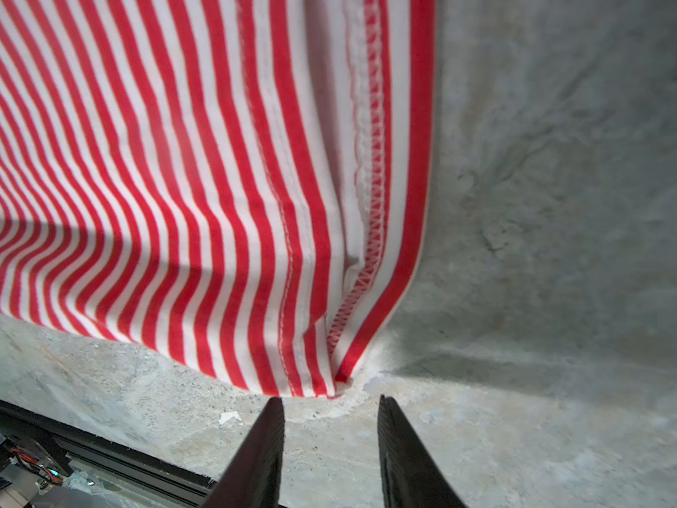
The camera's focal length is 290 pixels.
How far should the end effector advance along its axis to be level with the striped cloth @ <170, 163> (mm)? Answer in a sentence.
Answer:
Along the tool axis, the striped cloth @ <170, 163> sits beyond the tool tip by 28 mm.
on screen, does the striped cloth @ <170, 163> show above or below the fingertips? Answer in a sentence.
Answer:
In the image, the striped cloth @ <170, 163> is above the fingertips.
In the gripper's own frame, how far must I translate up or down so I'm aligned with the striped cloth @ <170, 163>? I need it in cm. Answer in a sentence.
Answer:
The up/down offset of the striped cloth @ <170, 163> from the tool axis, in the tool frame, is 7.1 cm up.
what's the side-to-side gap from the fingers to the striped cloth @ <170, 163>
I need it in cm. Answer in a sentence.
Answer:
The left/right displacement of the striped cloth @ <170, 163> relative to the tool tip is 4.7 cm left.
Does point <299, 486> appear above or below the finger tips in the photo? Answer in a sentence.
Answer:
Point <299, 486> appears below the finger tips in the photo.
